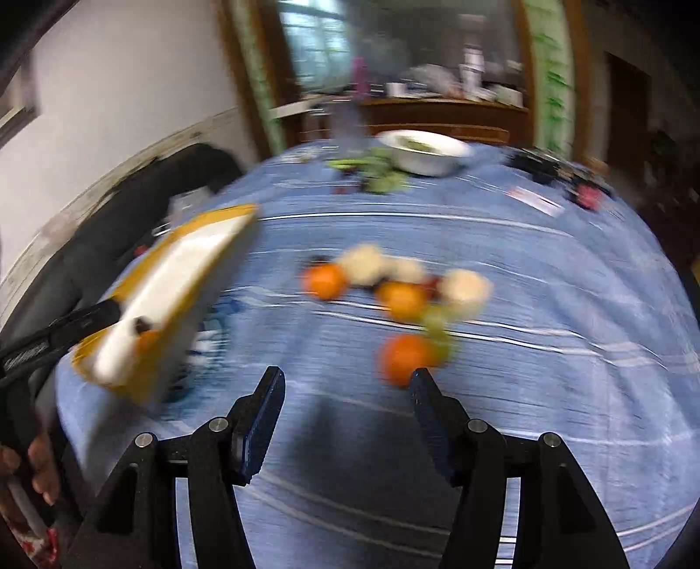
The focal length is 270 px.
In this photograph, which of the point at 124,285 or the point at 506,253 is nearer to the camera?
the point at 506,253

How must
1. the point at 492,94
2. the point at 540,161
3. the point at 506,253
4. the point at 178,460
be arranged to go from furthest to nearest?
the point at 492,94 > the point at 540,161 > the point at 506,253 > the point at 178,460

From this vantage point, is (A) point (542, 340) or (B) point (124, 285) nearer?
(A) point (542, 340)

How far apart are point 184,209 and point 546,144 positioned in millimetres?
1504

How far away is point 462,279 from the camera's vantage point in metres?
0.190

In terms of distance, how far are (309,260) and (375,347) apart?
0.137 m

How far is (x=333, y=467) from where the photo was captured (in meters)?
0.142

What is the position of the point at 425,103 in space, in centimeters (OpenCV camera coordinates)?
(32.4, -80.5, 83.7)

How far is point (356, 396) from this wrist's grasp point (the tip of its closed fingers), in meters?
0.055

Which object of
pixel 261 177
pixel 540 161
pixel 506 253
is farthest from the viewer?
pixel 261 177

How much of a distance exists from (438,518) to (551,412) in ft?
0.332

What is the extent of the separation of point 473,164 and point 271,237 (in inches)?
15.60

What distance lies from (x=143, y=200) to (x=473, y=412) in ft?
4.350

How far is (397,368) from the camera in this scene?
0.518 feet

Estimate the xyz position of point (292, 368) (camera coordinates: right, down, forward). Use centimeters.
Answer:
(-4.1, 5.2, 20.0)

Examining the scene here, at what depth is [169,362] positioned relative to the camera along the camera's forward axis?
196mm

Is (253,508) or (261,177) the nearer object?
(253,508)

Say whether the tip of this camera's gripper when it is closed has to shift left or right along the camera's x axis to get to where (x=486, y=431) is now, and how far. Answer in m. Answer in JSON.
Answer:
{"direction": "right", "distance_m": 0.042}

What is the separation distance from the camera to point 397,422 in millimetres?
157

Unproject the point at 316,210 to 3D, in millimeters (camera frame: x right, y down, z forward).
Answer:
(-43, -132, 371)

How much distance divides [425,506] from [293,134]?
153.0 cm

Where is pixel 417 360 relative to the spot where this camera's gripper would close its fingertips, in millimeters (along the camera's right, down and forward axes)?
(42, -1, 24)

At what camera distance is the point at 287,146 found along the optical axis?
1.299 m

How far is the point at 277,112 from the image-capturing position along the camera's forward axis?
1085 millimetres

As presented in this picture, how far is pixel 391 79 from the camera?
2.981ft

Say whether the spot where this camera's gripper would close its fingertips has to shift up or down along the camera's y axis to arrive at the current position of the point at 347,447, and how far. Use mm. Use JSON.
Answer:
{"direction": "down", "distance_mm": 54}

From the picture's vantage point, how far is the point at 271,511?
0.403 feet
